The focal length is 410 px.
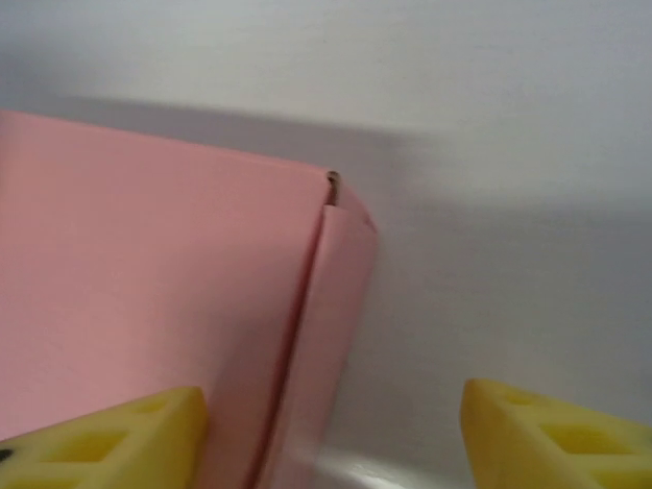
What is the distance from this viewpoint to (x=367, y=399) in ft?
0.393

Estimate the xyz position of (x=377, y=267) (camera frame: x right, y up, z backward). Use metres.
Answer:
(0.016, -0.007, -0.124)

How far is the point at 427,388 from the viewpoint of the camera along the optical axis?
115 mm

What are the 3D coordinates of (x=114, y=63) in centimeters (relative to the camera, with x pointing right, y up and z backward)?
(-9.3, 8.0, -17.7)

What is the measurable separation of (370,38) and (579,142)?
73 mm

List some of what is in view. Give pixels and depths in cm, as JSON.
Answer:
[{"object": "paper box", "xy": [146, 286], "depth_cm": 10.3}]

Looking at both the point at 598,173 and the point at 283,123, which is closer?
the point at 598,173

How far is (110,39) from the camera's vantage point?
0.180 metres

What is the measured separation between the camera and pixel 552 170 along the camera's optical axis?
11.2 cm

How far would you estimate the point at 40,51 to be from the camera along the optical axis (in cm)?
19.6

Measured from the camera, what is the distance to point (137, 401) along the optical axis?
8.2 cm

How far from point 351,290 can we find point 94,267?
0.069 meters

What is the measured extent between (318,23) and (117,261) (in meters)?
0.105

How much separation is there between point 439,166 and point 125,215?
0.090 metres

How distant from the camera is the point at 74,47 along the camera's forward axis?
0.187m

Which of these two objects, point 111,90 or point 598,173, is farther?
point 111,90

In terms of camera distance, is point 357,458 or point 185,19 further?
point 185,19

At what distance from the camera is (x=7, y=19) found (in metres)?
0.209
